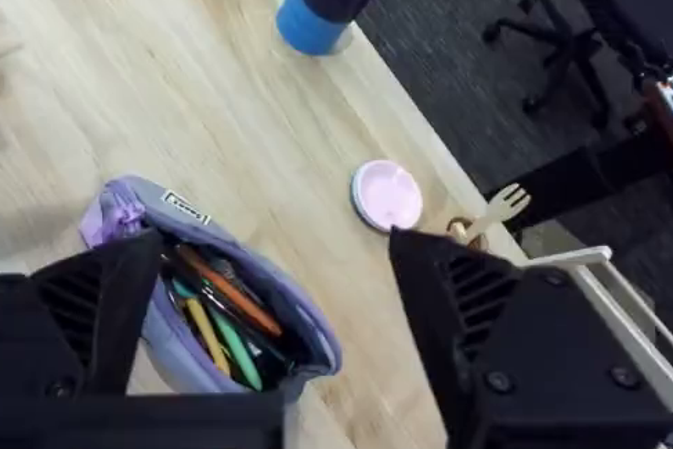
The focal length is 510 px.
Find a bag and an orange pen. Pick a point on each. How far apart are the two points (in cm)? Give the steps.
Bag: pixel (134, 203), depth ≈ 33.5 cm
Orange pen: pixel (245, 304), depth ≈ 40.0 cm
Difference in the image plane ≈ 10.6 cm
Depth difference = 40.0 - 33.5 = 6.5 cm
Total distance = sqrt(difference in the image plane^2 + depth difference^2) = sqrt(10.6^2 + 6.5^2) = 12.4 cm
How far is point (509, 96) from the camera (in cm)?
210.7
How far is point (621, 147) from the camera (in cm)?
125.1
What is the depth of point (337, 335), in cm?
46.2
